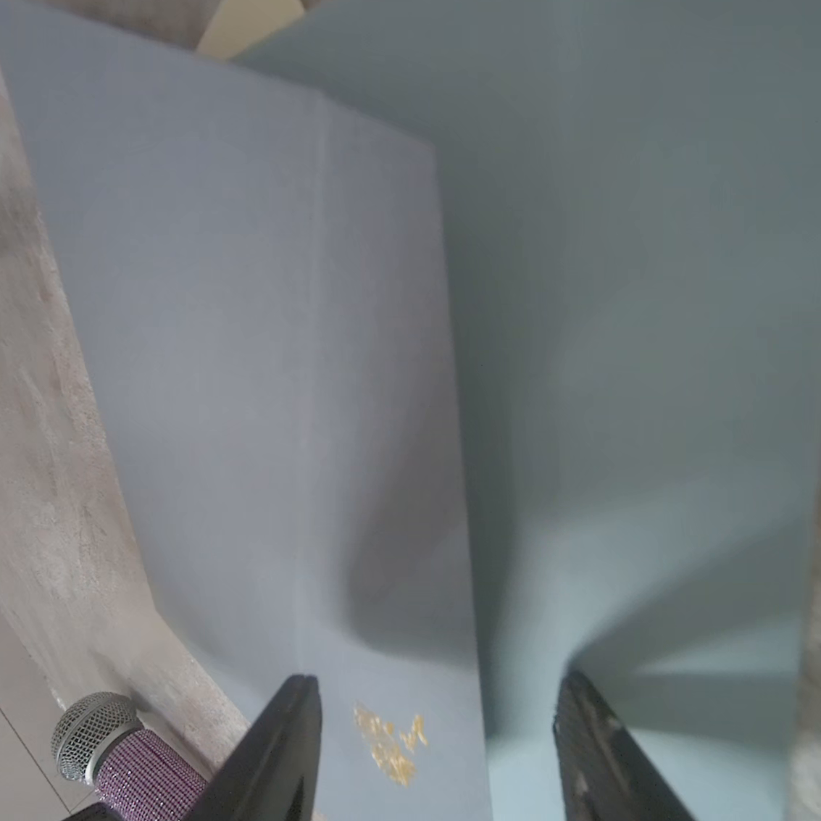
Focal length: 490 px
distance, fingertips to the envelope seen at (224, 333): 0.08 meters.
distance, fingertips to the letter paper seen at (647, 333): 0.07 meters.
